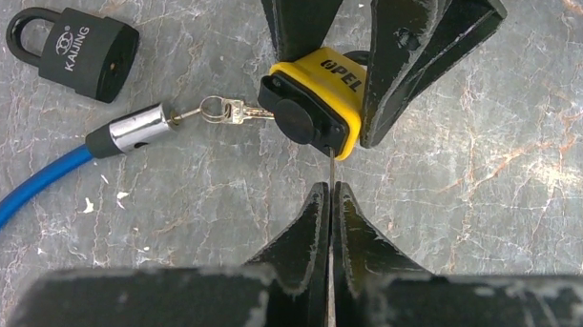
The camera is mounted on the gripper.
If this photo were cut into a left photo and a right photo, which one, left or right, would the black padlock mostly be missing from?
right
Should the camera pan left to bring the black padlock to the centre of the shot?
yes
